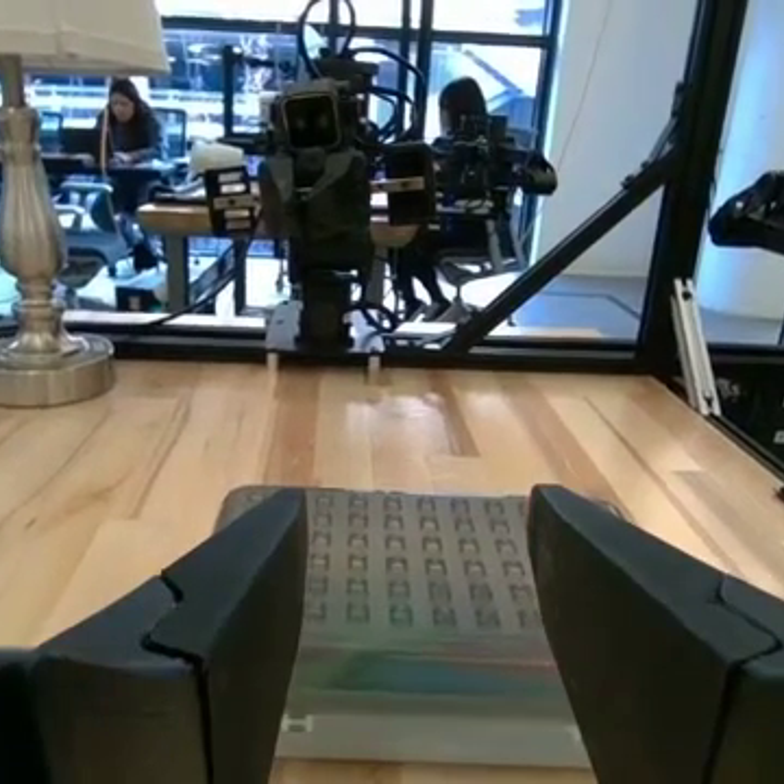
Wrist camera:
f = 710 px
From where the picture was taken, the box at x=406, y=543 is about 32 cm away.
